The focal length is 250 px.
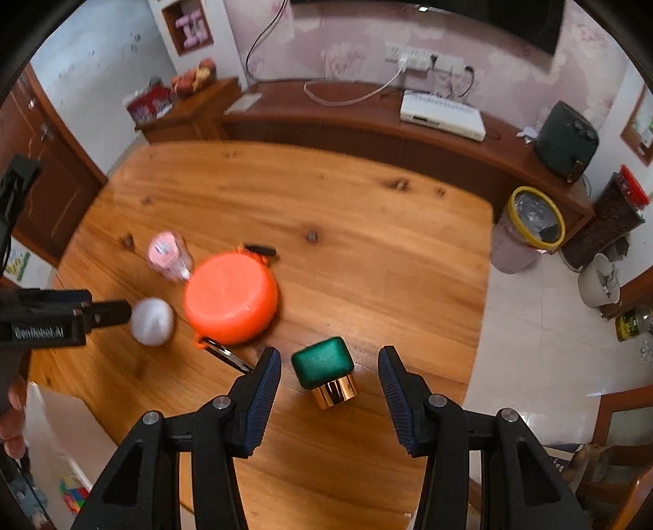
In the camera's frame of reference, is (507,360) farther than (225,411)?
Yes

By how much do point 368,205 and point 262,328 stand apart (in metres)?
0.16

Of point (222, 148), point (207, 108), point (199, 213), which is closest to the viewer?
point (199, 213)

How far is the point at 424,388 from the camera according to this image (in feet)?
0.28

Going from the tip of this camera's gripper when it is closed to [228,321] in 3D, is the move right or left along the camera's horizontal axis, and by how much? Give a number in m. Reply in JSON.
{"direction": "left", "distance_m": 0.070}

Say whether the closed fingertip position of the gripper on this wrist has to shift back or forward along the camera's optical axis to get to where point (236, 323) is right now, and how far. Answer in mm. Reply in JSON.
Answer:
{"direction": "forward", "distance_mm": 32}

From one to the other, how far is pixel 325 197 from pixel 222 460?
0.24 meters

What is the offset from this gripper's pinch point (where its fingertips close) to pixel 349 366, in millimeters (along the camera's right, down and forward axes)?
(11, 13, 25)

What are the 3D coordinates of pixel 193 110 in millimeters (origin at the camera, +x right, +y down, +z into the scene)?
(-581, -753, 746)

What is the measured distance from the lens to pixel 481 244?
0.22 m

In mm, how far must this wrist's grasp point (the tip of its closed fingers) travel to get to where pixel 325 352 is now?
28

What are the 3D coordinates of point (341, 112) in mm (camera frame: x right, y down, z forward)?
(41, -655, 771)

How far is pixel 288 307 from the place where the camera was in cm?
20.8

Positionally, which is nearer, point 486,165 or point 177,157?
point 177,157

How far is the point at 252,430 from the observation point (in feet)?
0.23

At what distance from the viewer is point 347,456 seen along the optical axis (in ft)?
0.53

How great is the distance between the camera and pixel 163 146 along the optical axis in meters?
0.34

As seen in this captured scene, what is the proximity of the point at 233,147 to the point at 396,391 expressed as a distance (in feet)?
1.18

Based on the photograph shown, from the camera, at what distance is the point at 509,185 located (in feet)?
2.38

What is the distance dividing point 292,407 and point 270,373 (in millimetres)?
97

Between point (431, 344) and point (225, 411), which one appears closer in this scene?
point (225, 411)

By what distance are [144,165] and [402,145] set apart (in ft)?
2.69

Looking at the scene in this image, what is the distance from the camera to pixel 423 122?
70.5 centimetres

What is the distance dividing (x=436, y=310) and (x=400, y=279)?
4.1cm

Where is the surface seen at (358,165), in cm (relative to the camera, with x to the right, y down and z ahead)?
(3.2, -14.1, 26.4)

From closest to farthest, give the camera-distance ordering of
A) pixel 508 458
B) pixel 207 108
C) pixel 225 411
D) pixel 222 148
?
pixel 508 458
pixel 225 411
pixel 222 148
pixel 207 108

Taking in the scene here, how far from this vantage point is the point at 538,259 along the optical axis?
2.910ft
